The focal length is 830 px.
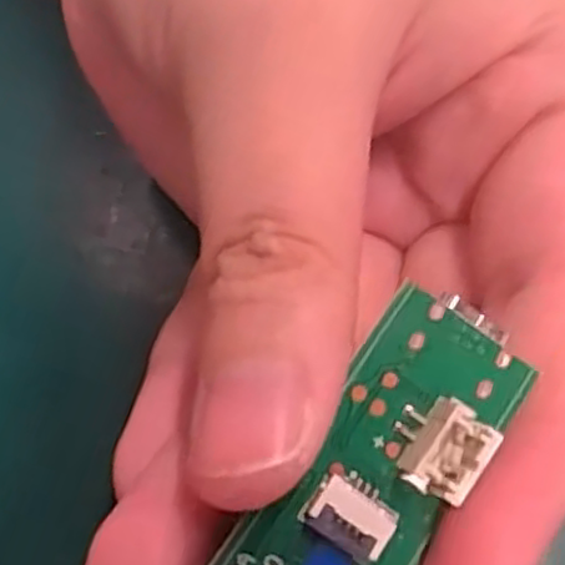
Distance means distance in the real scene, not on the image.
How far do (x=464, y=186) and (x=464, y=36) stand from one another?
1.9 centimetres

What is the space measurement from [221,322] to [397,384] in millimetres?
19

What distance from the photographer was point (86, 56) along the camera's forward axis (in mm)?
141

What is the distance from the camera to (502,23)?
9.9 cm

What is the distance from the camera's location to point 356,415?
0.087 m

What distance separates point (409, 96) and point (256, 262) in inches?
1.30

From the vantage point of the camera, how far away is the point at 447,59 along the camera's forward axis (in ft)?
0.334

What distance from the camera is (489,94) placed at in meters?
0.100

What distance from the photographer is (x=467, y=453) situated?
0.081 m

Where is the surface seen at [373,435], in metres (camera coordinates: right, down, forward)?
(0.009, 0.016, 0.087)

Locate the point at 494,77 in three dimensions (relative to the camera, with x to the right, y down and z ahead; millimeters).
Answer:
(26, -25, 100)

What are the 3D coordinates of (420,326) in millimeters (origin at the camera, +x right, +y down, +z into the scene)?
(15, 4, 88)

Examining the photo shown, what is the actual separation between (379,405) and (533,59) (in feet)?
0.150

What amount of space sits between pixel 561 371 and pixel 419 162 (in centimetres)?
3.5

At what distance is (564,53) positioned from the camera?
9.7 centimetres

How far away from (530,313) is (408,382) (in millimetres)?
16

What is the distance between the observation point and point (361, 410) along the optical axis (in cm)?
8.7

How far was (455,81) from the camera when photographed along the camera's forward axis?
103mm
